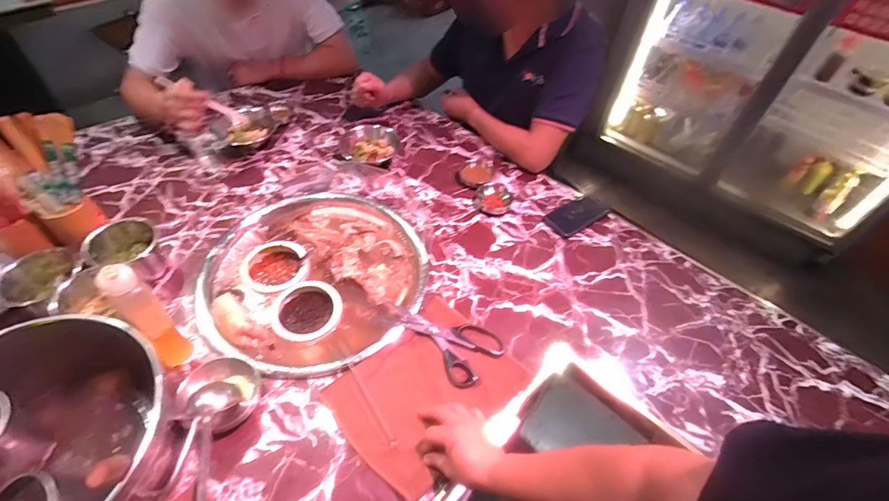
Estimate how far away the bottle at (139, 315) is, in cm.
65.8
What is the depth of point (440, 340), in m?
0.772
